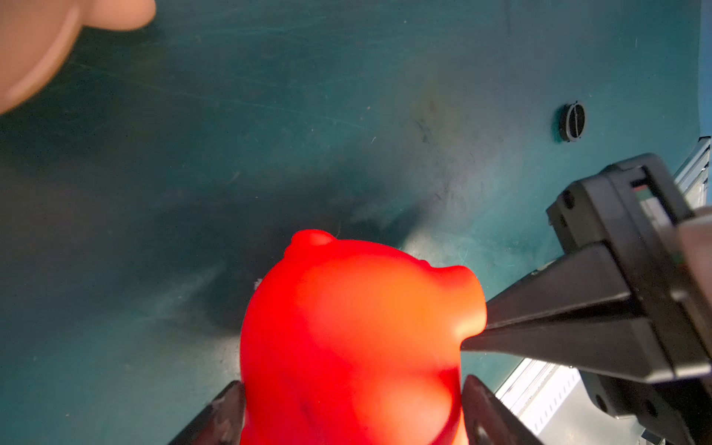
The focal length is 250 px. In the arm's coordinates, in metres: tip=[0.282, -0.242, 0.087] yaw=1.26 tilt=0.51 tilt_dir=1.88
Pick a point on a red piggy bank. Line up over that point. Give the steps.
Red piggy bank: pixel (359, 320)
Going straight down, the gripper lands at: (353, 372)
Offset right in the picture ≈ 0.002 m
Offset up in the picture ≈ 0.021 m
Picture right, in the arm's axes = (cos(yaw), sin(yaw)) = (cos(1.26), sin(1.26)) = (0.306, 0.952)
Picture up, in the arm's axes = (-sin(yaw), cos(yaw)) = (-0.952, 0.306)
Move = offset right · picture right + offset up · picture up = 0.002 · (0.306, 0.952) + 0.021 · (-0.952, 0.306) = (-0.019, 0.008) m
New position = tip + move = (0.282, -0.242) + (-0.019, 0.008) = (0.263, -0.234) m
Length of the move = √((-0.019)² + 0.008²) = 0.021 m
Lined up before moving (within 0.02 m)? 0.021 ≥ 0.02, so no
